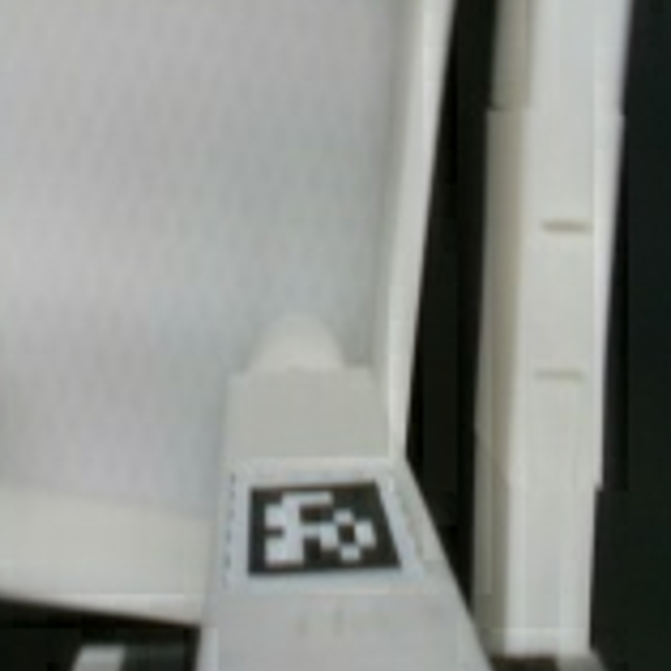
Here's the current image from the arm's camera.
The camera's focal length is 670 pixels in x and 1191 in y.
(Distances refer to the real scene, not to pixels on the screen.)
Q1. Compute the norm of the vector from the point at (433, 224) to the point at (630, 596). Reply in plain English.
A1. I'd say 8.3 centimeters.

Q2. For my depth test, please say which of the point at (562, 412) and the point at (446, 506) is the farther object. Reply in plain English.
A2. The point at (446, 506) is deeper.

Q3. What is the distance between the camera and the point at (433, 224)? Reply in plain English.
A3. I'd say 18.4 centimeters.

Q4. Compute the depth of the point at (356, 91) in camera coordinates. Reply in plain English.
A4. Approximately 17.9 centimeters.

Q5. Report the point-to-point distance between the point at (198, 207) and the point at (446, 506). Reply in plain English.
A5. Estimated: 8.3 centimeters.

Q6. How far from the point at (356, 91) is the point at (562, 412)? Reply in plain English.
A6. 6.8 centimeters or so.

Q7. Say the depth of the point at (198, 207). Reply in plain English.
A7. Approximately 17.9 centimeters.

